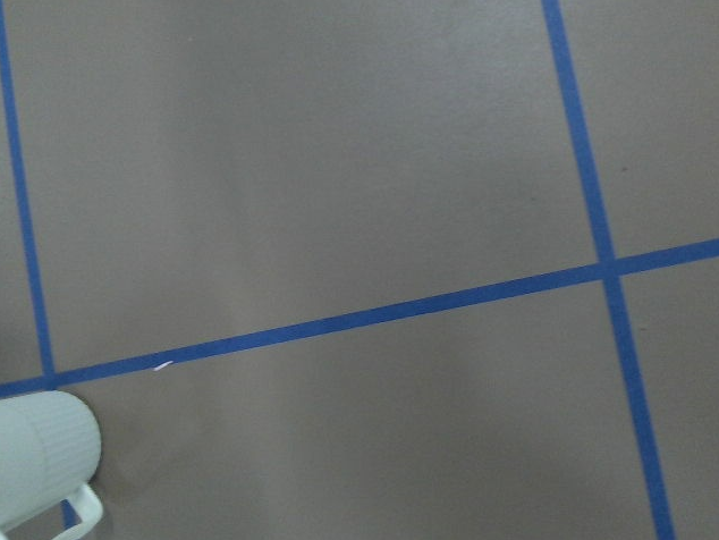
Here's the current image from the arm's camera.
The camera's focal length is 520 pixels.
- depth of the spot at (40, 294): 390 mm
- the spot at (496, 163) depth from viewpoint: 329 mm
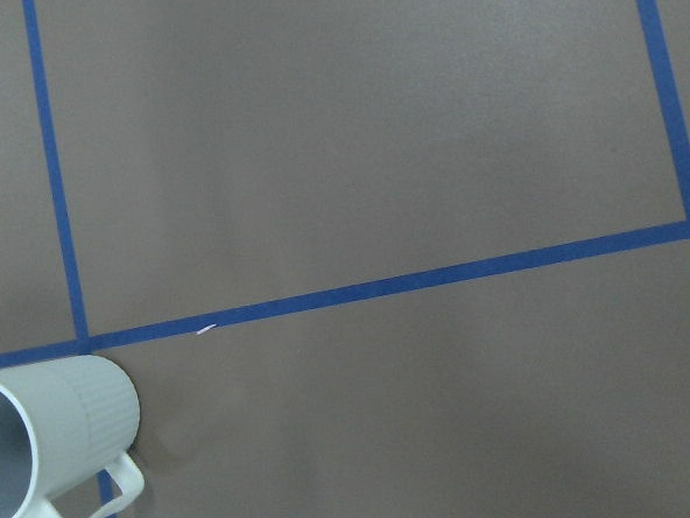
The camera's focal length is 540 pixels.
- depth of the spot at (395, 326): 329 mm
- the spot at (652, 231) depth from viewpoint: 300 mm
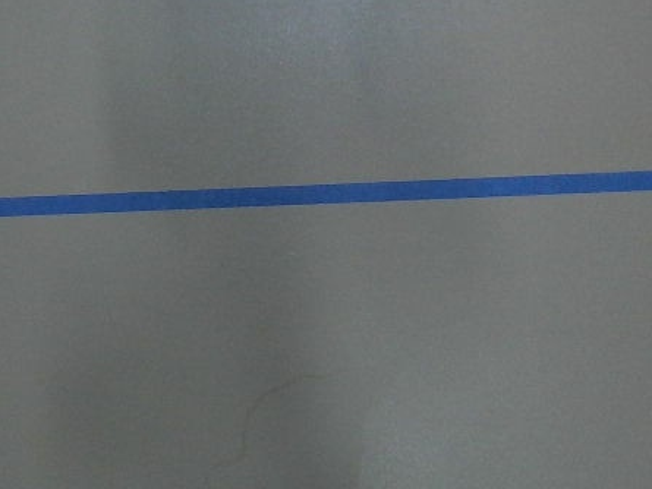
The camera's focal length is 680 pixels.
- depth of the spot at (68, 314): 349 mm
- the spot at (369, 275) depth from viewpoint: 352 mm
